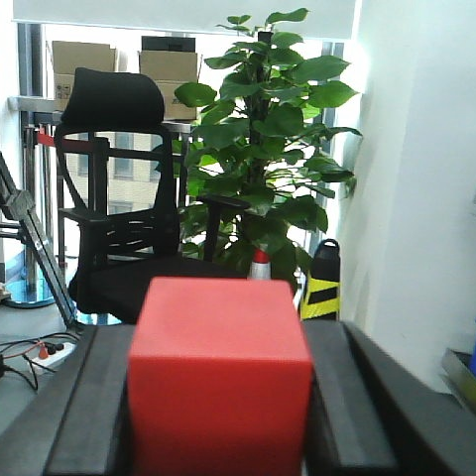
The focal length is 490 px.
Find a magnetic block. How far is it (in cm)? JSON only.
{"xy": [219, 359], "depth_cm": 7.9}
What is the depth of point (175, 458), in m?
0.084
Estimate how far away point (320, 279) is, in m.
1.749
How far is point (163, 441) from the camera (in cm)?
8.3
